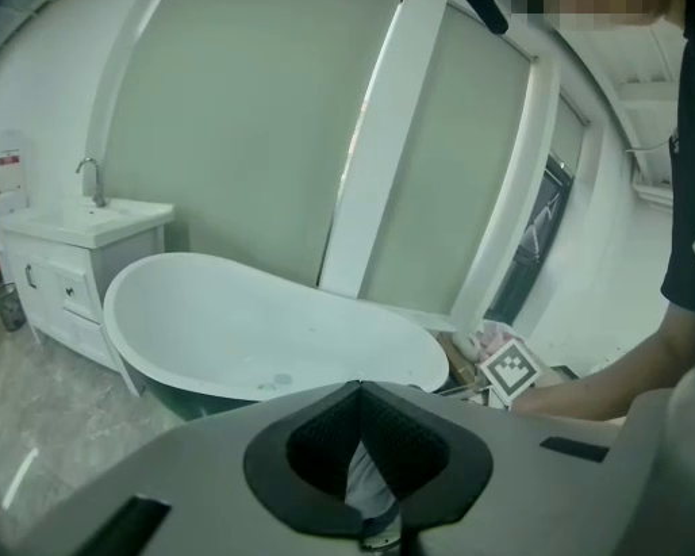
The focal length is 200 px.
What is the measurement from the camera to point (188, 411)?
0.390 metres

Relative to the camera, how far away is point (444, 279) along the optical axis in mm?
1388

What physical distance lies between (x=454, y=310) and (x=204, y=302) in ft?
5.385

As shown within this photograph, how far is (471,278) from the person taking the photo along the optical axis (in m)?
1.369

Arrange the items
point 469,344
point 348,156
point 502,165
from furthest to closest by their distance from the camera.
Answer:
point 502,165 → point 348,156 → point 469,344

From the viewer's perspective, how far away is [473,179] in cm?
112.4

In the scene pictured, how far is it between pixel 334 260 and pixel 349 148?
23.90 inches

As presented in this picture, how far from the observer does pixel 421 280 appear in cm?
137.0

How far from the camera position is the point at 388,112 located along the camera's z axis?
2.696 ft

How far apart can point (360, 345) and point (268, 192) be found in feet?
3.285

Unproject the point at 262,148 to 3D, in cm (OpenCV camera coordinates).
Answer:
(-44.8, -68.3, 93.9)

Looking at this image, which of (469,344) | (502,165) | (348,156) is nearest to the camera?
(469,344)

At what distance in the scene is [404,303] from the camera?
1.428 metres

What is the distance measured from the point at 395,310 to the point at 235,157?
1.351m

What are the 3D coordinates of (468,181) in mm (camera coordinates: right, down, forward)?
(773, -628, 1129)

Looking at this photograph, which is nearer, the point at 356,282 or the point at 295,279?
the point at 356,282

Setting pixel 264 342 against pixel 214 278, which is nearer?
pixel 214 278

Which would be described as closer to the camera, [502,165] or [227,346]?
[227,346]

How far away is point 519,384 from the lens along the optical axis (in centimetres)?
20.0

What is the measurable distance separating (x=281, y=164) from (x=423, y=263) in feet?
3.446

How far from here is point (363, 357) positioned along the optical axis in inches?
45.62

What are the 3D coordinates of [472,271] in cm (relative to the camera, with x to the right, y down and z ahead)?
(92.8, -5.5, 136.6)

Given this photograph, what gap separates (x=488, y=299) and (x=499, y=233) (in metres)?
0.469
